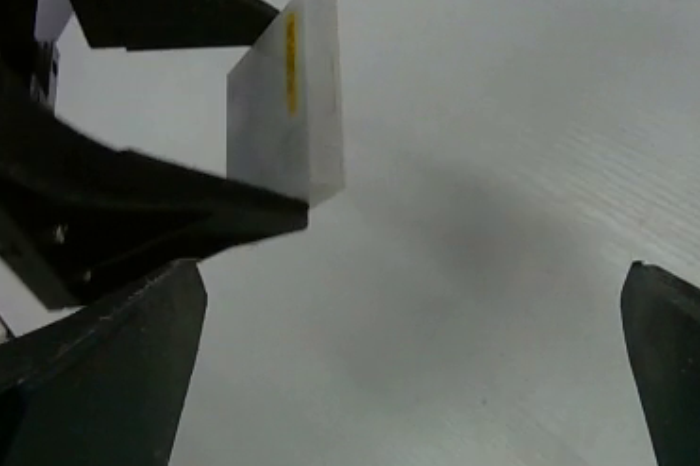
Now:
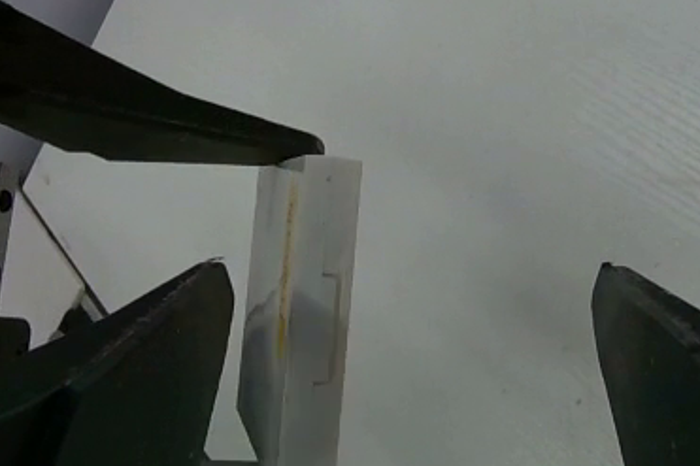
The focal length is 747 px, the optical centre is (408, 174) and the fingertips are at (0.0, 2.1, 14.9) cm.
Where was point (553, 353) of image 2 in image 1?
[462, 358]
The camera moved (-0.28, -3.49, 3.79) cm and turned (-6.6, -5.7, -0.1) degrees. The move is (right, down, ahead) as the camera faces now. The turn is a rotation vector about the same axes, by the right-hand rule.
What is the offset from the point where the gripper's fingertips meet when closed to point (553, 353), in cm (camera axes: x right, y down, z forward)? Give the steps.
Match in image 1: (462, 358)
Lens distortion: small
Without the rotation = (462, 358) rotated by (6.6, 5.7, 0.1) degrees = (535, 271)
Disparity in y = 271 - 353 = -82 px
Pixels from centre = 271 - 174 = 97 px
Depth = (focal length * move down - pixels from centre * move ahead) / disparity = (747 * (-3.49) - 97 * 3.79) / (-82) = (-2607.03 - 367.63) / (-82) = -2974.66 / (-82) = 36.3 cm
Right of the camera = (x - centre x) * depth / focal length = (553 - 408) * 36.3 / 747 = 7.0 cm
Down from the camera = (y - centre y) * depth / focal length = (353 - 174) * 36.3 / 747 = 8.7 cm
From the fingertips = (right, down, depth) - fingertips = (7.0, 8.7, 36.3) - (0.0, 2.1, 14.9) = (7.0, 6.6, 21.4) cm
Is that point where the fingertips would close? no
